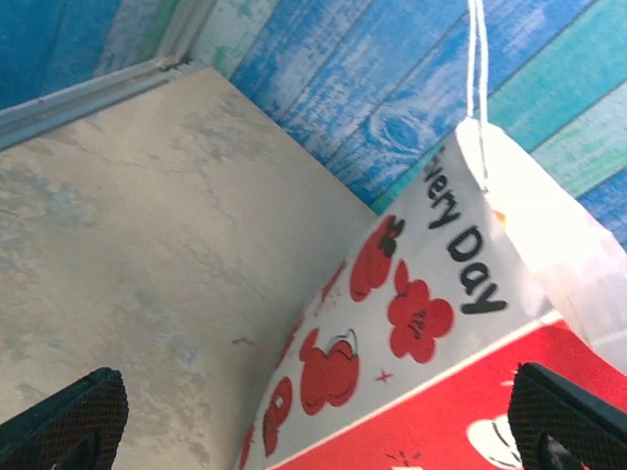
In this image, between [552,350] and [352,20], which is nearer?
[552,350]

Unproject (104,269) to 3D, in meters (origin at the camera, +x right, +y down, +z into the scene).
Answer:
(-0.170, 0.028, 0.347)

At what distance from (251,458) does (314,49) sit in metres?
0.503

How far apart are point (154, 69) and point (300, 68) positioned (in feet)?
0.645

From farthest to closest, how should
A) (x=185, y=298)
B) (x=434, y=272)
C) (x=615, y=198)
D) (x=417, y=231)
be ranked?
(x=615, y=198) → (x=185, y=298) → (x=417, y=231) → (x=434, y=272)

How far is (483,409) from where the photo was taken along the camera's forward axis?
19.6 centimetres

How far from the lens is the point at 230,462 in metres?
0.319

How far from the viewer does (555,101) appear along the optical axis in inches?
20.83

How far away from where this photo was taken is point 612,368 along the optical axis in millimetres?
161

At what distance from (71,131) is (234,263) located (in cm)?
19.9

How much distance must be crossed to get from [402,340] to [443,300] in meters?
0.031

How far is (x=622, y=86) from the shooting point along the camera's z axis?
50.1 centimetres

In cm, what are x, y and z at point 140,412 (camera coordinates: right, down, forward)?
(-12.3, 12.7, 30.1)

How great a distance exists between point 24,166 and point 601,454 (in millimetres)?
419

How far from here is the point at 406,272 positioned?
22.1 cm

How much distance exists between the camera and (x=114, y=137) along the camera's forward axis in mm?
433

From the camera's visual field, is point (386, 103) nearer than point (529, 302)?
No

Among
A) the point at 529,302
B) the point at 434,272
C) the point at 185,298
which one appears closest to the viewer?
the point at 529,302

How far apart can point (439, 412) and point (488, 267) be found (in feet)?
0.249

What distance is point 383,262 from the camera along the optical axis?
0.244m

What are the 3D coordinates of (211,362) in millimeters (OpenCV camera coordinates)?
(-85, 107, 356)

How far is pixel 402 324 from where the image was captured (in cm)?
21.3
